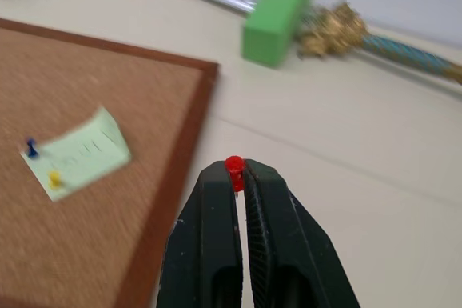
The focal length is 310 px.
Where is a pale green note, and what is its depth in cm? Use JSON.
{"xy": [91, 150], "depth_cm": 23.6}
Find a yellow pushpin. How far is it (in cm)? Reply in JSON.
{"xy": [56, 182], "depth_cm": 21.1}
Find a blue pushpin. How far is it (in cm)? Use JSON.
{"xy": [33, 154], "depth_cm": 22.4}
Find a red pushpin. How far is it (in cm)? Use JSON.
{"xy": [235, 164], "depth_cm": 9.9}
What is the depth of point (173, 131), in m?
0.26
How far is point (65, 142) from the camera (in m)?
0.24
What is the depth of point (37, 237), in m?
0.18
